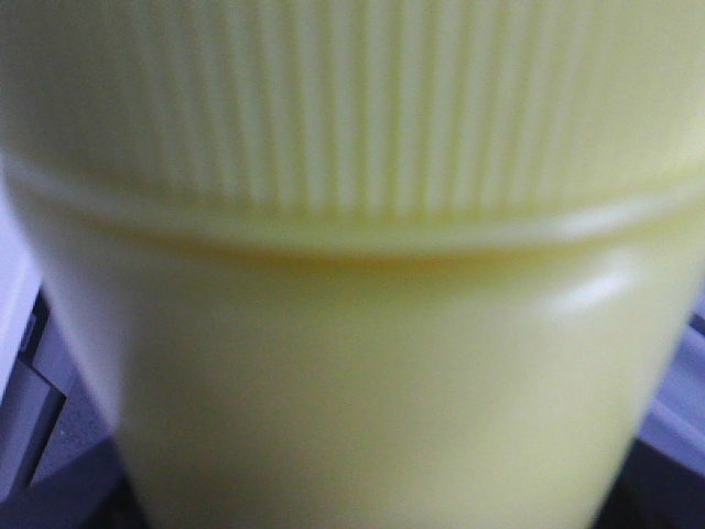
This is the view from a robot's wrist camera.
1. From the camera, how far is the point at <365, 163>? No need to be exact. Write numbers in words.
sixty millimetres
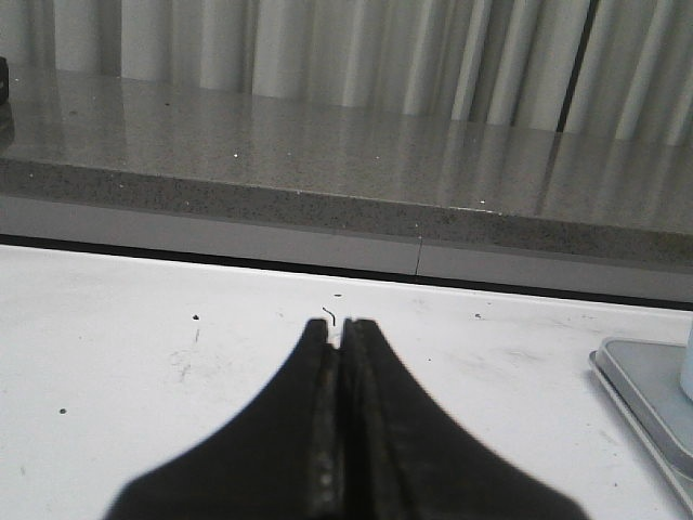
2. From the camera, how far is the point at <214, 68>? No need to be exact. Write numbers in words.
one thousand one hundred twenty-seven millimetres
